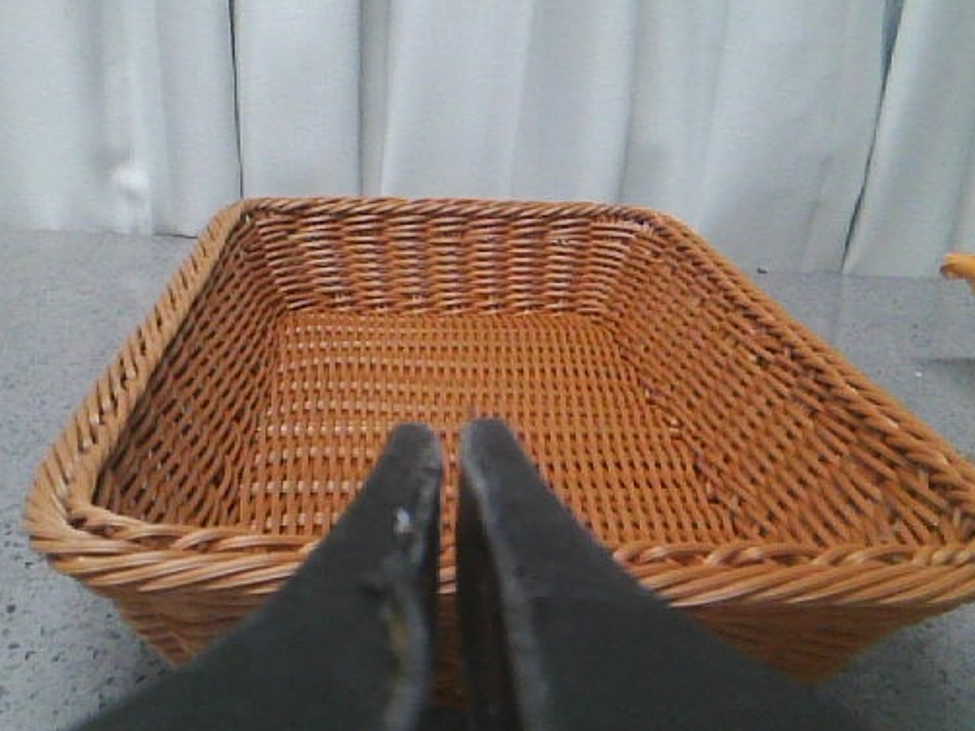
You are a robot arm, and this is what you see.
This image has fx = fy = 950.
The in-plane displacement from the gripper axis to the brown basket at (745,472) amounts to 0.11m right and 0.12m down.
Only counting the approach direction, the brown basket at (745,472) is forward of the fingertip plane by 0.19m.
